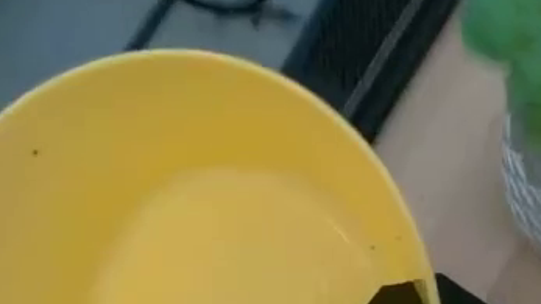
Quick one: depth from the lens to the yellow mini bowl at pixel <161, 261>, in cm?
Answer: Maybe 14.3 centimetres.
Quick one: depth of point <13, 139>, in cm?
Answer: Maybe 12.9 centimetres.
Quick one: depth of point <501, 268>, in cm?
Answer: Maybe 27.3 centimetres.
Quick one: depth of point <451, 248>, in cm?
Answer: Maybe 28.9 centimetres.
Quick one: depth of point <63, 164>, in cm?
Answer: Maybe 13.6 centimetres.
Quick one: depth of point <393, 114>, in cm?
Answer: Maybe 33.4 centimetres.
